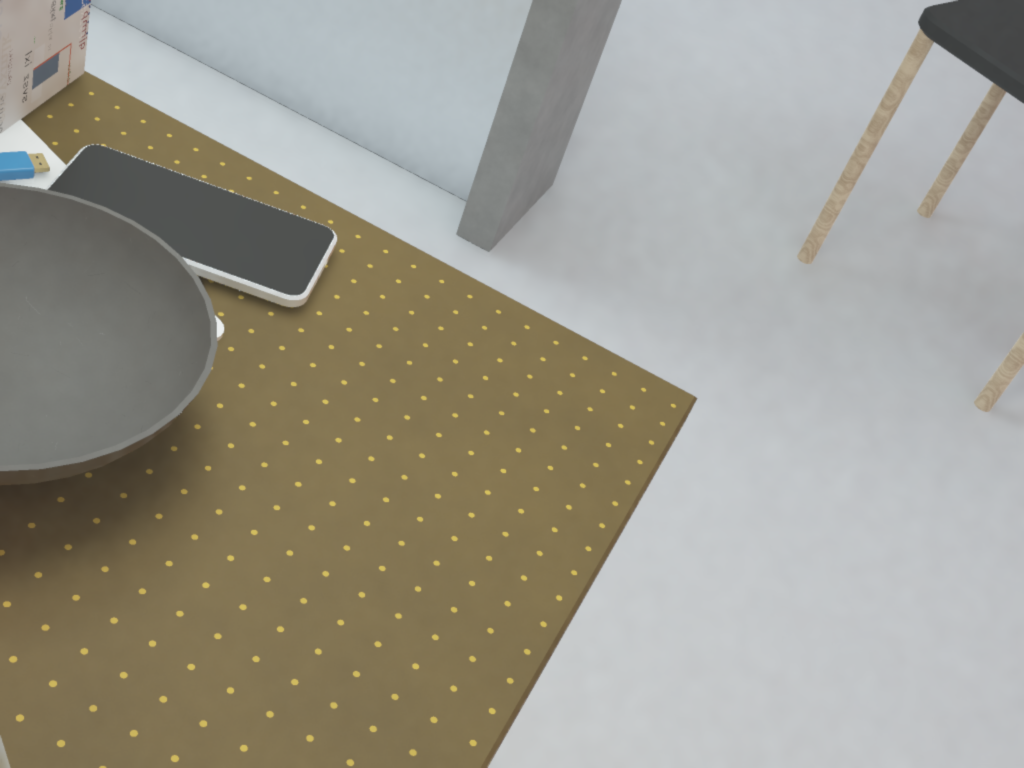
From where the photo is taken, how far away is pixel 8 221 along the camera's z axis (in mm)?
673

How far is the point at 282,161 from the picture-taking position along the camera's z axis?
2.03 metres

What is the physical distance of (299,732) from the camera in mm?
552

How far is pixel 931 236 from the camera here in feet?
8.03

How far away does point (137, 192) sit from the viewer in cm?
75.9

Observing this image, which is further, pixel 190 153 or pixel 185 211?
pixel 190 153

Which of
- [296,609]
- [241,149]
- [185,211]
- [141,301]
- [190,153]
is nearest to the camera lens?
[296,609]

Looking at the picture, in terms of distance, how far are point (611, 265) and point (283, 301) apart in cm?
138.5

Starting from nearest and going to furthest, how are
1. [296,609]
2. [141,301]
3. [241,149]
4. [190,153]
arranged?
1. [296,609]
2. [141,301]
3. [190,153]
4. [241,149]

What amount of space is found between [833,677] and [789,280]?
0.80 metres

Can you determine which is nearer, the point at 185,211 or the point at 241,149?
the point at 185,211

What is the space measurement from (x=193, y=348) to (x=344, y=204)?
138.0 cm

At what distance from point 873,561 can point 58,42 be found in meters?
1.29

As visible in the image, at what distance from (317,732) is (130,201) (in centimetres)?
34.1

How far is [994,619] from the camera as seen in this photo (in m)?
1.75

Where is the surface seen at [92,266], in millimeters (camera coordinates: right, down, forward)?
(-212, -59, 680)

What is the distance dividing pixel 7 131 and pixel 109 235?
15.1cm

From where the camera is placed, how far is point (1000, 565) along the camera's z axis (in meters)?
1.83

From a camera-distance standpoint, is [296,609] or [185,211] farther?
[185,211]

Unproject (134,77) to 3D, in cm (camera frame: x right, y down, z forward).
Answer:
(-58.2, -47.3, 207.9)

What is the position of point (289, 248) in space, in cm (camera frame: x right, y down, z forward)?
(-12.6, -7.7, 76.2)

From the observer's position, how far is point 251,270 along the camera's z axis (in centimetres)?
73.8

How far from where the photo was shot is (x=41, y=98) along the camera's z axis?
0.80 meters
